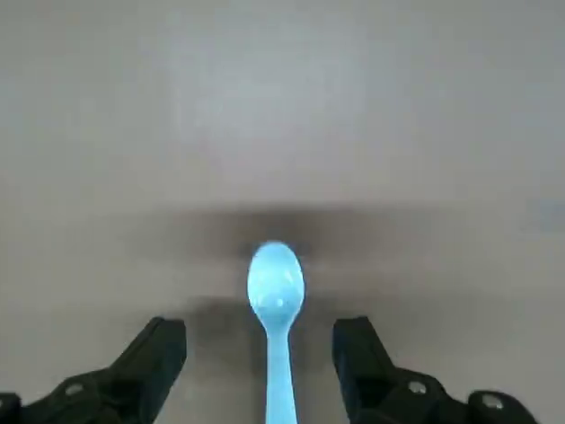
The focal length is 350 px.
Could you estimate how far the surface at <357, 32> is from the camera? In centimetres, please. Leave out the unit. 18.8
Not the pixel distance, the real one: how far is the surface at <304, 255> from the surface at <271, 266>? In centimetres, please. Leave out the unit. 2.1
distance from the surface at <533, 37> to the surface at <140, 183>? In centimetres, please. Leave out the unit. 23.2
